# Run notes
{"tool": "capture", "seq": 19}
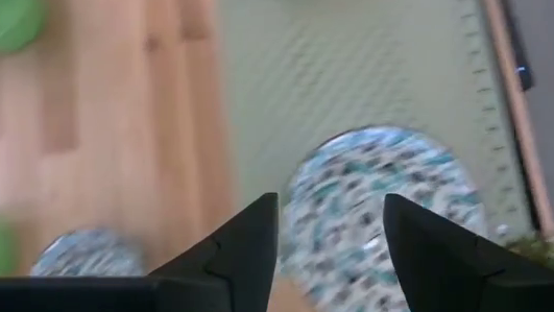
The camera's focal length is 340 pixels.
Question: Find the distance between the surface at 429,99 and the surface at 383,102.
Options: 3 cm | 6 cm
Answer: 6 cm

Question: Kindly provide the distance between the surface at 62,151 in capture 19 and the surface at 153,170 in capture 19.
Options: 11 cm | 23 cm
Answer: 11 cm

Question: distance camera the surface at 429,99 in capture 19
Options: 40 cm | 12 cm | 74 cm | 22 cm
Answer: 40 cm

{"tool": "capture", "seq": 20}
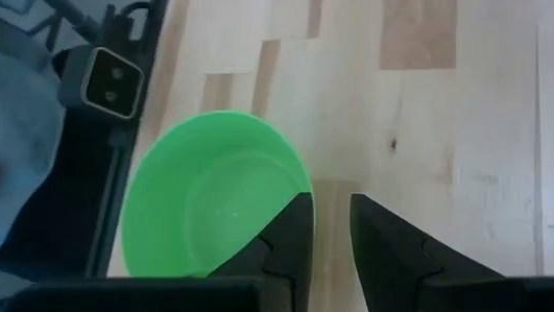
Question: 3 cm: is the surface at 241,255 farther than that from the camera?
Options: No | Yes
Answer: Yes

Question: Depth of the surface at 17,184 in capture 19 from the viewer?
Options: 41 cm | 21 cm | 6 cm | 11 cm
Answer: 41 cm

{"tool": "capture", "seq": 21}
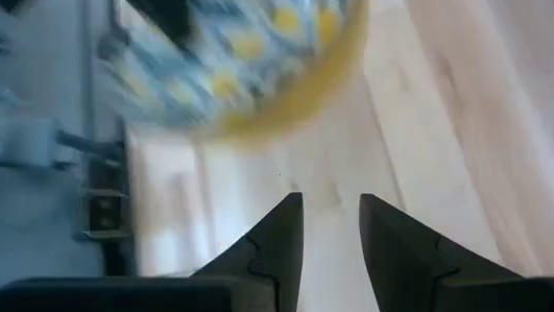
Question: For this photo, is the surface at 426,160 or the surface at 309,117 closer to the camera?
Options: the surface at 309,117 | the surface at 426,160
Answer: the surface at 426,160

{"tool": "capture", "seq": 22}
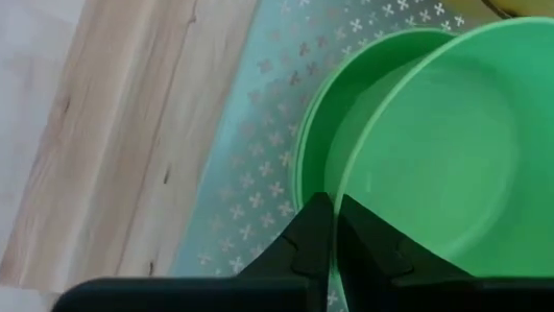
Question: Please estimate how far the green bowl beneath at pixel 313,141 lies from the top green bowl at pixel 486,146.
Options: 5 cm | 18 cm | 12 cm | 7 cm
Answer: 7 cm

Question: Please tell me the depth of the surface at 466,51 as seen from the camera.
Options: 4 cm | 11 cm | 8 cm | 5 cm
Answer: 11 cm

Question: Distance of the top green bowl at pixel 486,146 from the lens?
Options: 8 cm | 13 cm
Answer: 13 cm

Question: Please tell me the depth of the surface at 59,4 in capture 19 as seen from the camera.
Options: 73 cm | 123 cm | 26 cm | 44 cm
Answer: 44 cm

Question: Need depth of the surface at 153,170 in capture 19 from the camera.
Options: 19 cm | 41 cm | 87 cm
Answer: 41 cm

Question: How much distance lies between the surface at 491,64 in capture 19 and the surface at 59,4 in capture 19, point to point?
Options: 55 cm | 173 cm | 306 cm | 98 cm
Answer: 55 cm

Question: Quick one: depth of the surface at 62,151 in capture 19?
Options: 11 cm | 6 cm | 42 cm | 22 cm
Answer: 42 cm

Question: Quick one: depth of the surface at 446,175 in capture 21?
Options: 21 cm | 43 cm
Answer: 21 cm

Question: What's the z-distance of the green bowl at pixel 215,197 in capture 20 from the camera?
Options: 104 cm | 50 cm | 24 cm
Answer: 24 cm

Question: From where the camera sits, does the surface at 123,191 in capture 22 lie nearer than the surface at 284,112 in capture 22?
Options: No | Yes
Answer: No

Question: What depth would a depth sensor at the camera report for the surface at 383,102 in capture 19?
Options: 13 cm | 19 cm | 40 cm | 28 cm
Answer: 40 cm

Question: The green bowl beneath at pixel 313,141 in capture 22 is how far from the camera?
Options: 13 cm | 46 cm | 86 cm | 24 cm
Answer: 13 cm

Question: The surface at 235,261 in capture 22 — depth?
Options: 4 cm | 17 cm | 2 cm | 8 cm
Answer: 17 cm

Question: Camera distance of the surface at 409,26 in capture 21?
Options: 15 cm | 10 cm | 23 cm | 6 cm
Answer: 23 cm

